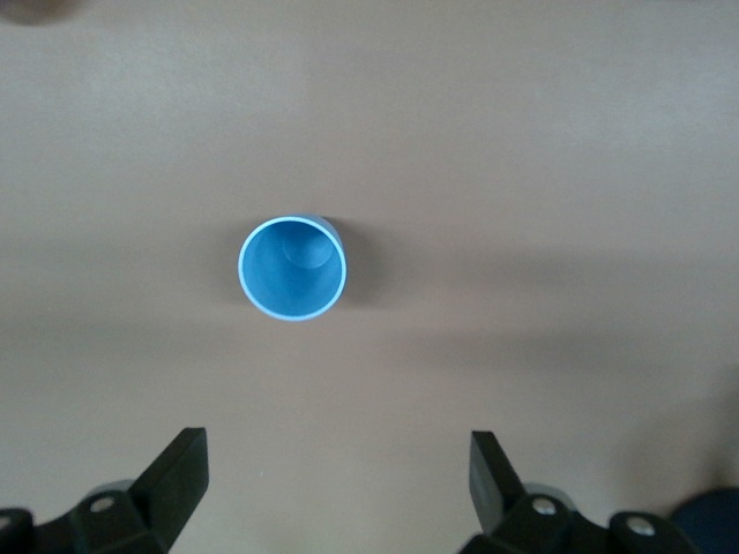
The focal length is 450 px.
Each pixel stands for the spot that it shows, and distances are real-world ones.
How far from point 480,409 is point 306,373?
188 mm

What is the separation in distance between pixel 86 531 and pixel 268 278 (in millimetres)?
289

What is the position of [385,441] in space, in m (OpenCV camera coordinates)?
(0.014, 0.177, 0.485)

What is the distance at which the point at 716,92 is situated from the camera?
0.39 meters

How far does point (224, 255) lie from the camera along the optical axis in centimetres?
43.0

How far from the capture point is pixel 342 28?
376 millimetres

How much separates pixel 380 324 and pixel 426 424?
0.408 feet

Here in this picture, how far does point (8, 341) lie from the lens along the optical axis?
45.6cm

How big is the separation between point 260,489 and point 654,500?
448 mm

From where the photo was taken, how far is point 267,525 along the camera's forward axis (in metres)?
0.52

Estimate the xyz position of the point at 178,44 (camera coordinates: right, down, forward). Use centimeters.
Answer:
(-16.7, -20.1, 38.0)

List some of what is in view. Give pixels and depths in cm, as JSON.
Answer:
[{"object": "mid blue cup", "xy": [292, 268], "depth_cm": 42.4}]

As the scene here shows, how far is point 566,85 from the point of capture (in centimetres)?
38.6

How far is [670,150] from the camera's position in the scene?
15.77 inches

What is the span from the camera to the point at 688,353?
454 mm

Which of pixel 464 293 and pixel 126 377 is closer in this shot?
pixel 464 293

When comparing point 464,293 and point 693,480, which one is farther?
point 693,480
